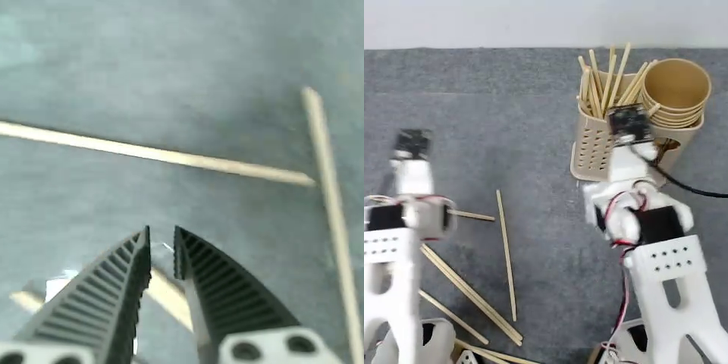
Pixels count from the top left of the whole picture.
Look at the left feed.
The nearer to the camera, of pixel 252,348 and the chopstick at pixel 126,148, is pixel 252,348.
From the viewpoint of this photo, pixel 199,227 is nineteen centimetres away.
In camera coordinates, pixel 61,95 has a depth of nineteen centimetres.
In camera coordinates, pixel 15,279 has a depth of twenty centimetres.
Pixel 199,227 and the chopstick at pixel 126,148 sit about six centimetres from each other.
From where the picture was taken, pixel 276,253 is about nineteen centimetres away.
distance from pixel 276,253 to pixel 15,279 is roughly fifteen centimetres
